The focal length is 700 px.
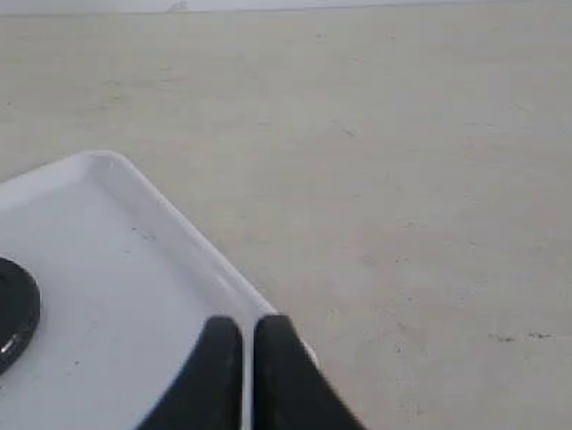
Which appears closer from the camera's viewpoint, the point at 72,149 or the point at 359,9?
the point at 72,149

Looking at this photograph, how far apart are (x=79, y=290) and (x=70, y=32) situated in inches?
14.34

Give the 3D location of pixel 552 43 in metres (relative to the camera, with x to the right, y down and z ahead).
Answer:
(0.207, -0.134, 0.556)

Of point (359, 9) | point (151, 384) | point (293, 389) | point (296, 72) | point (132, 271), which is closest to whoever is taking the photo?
point (293, 389)

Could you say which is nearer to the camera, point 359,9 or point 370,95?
point 370,95

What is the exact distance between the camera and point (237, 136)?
49.3cm

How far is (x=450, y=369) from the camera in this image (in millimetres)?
327

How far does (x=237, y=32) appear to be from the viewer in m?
0.63

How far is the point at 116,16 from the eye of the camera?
2.245 ft

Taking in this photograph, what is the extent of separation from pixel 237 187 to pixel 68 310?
13.1 centimetres

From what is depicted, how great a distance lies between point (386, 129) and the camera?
0.48 meters

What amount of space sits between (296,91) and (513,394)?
294 millimetres

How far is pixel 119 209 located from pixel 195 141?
0.08 meters

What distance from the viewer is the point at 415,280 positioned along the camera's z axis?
1.218 ft

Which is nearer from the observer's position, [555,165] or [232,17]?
[555,165]

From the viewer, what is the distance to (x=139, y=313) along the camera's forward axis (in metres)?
0.37

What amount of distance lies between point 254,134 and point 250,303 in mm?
168

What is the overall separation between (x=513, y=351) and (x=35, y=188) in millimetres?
308

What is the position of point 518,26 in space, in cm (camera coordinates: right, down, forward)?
(19.0, -15.5, 58.4)

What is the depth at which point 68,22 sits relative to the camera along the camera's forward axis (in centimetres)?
68.3

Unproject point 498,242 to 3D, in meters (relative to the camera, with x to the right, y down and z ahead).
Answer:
(0.114, 0.015, 0.388)

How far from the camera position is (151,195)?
1.439 ft

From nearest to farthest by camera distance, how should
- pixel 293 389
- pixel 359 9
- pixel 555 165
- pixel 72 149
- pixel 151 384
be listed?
pixel 293 389
pixel 151 384
pixel 555 165
pixel 72 149
pixel 359 9
